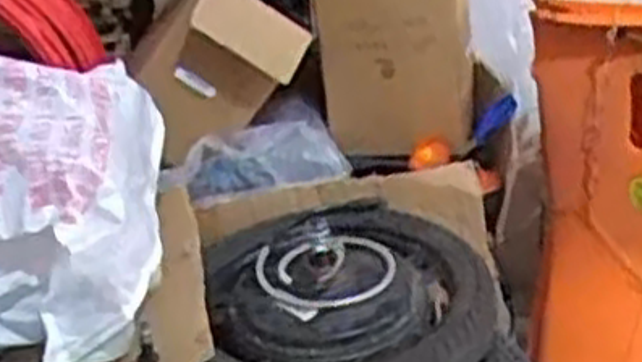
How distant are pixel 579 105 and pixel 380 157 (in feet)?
0.935

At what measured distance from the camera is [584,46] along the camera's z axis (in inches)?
54.88

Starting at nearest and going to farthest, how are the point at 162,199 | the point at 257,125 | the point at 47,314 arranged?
the point at 47,314, the point at 162,199, the point at 257,125

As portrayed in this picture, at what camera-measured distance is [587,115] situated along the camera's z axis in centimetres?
142.0

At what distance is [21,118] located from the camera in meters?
1.164

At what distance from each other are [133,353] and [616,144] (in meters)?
0.651

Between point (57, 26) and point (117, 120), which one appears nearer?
point (117, 120)

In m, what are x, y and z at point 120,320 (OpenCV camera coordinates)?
(-0.212, 0.148, 1.195)

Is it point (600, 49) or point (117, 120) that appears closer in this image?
point (117, 120)

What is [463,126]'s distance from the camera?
1.603m

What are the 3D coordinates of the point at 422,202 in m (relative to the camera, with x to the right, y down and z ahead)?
(0.128, 0.027, 1.411)

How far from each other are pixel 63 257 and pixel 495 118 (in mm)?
662

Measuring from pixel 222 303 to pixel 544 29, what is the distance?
52.0 cm

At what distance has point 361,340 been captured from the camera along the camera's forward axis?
1.172m

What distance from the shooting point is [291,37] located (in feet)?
4.782

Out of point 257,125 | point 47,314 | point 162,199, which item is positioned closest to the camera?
point 47,314

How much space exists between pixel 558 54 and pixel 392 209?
0.284 metres

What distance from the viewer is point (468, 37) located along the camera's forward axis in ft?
4.990

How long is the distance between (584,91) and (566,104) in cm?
2.7

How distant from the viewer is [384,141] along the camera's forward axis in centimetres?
154.4

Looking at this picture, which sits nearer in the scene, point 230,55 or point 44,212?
point 44,212

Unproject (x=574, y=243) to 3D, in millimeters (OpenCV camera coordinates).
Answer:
(335, 82, 1473)

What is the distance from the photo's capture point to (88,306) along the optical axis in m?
1.183
